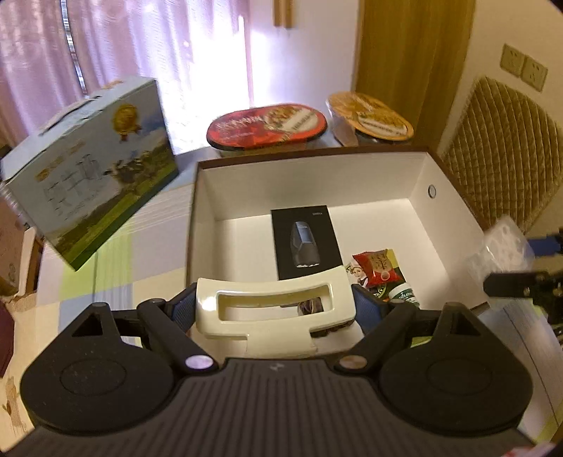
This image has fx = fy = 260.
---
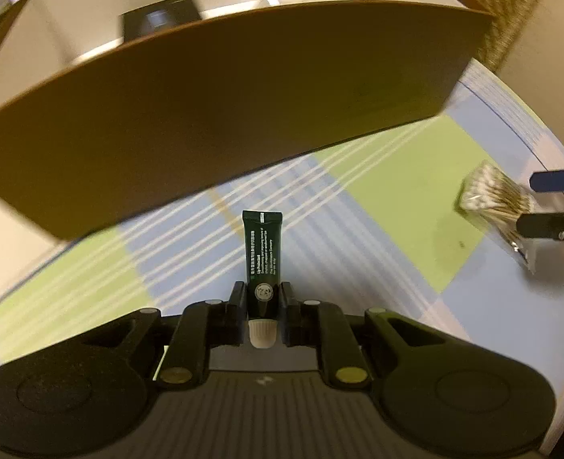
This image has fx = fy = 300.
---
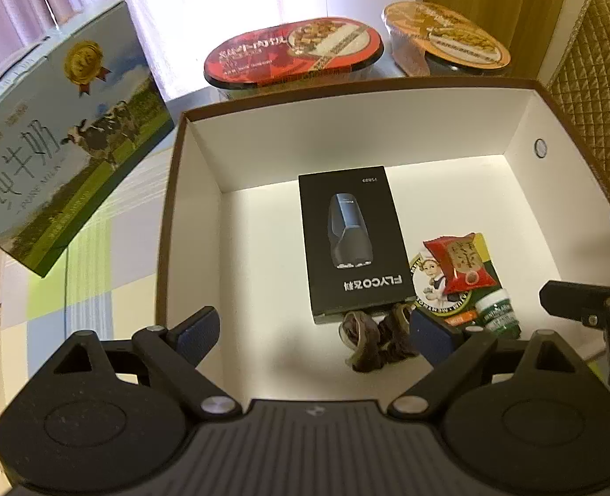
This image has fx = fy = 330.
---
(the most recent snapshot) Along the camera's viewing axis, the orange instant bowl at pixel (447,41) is 12.5 inches out.
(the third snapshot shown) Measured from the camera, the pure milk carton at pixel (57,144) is 10.3 inches away.
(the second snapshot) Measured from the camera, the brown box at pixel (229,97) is 5.0 inches away.
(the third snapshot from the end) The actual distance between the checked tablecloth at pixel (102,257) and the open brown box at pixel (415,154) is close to 20.5 inches.
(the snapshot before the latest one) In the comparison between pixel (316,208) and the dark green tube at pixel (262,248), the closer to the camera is the dark green tube at pixel (262,248).
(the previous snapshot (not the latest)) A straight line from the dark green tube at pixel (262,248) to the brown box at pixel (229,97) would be 3.0 inches long.
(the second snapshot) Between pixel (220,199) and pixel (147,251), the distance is 2.3 inches.
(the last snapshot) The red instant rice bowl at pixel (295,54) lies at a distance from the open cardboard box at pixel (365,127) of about 4.9 inches.
